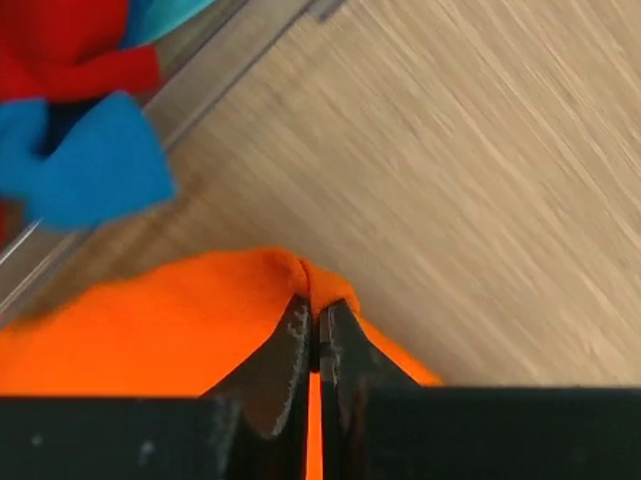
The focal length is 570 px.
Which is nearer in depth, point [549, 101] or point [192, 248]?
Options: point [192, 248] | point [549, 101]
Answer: point [192, 248]
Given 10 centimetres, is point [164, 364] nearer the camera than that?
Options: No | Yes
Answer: No
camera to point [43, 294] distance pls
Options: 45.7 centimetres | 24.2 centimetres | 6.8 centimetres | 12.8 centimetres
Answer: 24.2 centimetres
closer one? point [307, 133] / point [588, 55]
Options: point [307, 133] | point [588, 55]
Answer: point [307, 133]
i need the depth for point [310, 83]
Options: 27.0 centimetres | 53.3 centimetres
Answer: 27.0 centimetres
